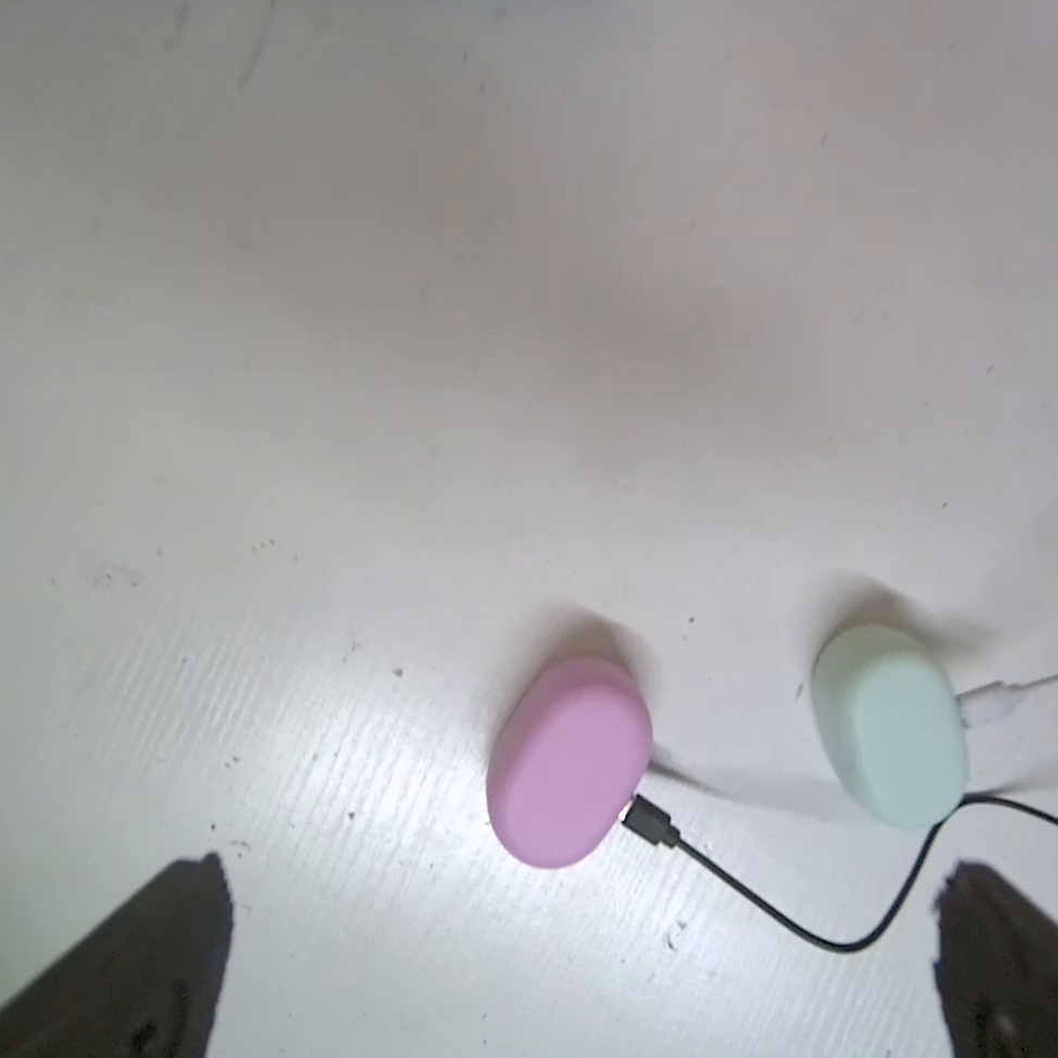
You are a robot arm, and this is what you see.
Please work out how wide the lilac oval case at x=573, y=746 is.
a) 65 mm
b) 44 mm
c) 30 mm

b

